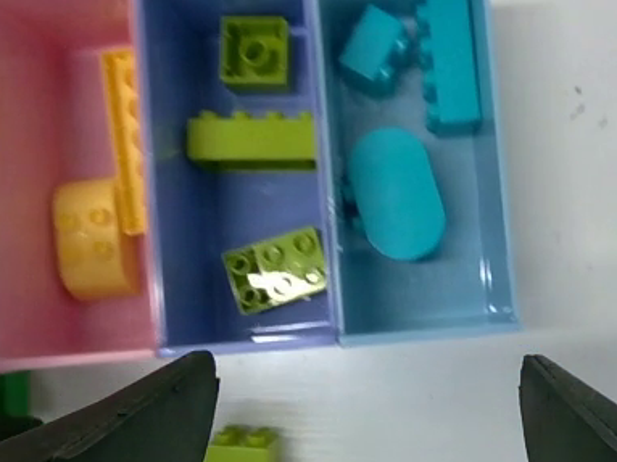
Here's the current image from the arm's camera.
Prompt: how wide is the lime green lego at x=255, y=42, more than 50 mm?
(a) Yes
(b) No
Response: (b)

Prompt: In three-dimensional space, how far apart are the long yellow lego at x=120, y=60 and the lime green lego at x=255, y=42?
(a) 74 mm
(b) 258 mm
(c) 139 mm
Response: (a)

